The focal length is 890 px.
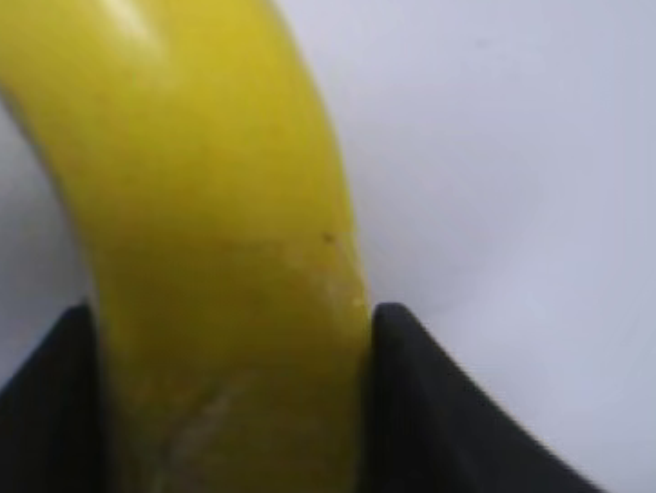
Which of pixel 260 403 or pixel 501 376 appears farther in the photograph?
pixel 501 376

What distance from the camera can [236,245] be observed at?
0.095 meters

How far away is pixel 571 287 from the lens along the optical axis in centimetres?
14.4

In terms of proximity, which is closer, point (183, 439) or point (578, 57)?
point (183, 439)

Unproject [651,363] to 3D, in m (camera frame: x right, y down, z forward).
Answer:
(0.052, 0.019, 0.151)

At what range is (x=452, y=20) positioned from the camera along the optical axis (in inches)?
5.11

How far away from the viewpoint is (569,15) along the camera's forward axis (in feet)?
0.443

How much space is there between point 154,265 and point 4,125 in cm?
3.6

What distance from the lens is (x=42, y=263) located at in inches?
4.71

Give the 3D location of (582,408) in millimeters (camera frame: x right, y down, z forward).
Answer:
(40, 26, 149)

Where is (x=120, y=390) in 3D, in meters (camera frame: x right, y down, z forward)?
(-0.024, 0.016, 0.101)

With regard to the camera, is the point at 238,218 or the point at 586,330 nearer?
the point at 238,218

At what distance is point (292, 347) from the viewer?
0.325 ft

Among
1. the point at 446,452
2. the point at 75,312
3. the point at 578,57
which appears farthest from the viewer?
the point at 578,57

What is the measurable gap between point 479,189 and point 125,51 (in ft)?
0.213

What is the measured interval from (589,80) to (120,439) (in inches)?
3.42

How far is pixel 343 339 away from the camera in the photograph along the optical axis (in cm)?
10.3

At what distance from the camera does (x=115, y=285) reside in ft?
0.320

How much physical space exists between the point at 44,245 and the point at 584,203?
82 millimetres

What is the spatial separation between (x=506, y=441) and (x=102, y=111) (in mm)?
52

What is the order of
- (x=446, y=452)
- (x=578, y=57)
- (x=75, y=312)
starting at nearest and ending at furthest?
(x=446, y=452)
(x=75, y=312)
(x=578, y=57)

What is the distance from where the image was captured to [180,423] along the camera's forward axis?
0.099m

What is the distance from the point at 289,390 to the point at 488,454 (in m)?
0.024
